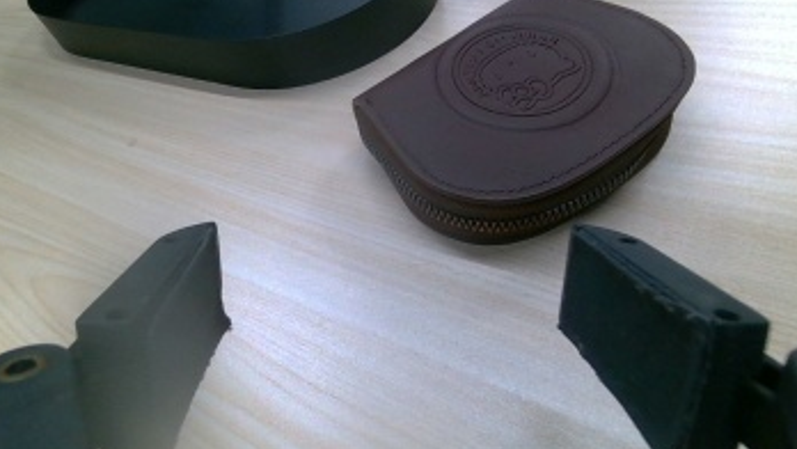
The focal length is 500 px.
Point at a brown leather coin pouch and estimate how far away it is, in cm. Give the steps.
Position in the image: (518, 122)
Edges: (404, 196), (667, 30)
Apparent size = √((667 - 404)² + (196 - 30)²) = 311 px
Actual size ≈ 10.9 cm
Depth = focal length · actual size / apparent size = 500 · 10.9 / 311 = 17.5 cm
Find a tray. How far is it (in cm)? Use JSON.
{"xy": [241, 17], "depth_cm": 30.3}
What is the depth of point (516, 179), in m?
0.152
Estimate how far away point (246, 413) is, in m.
0.155
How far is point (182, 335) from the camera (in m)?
0.078
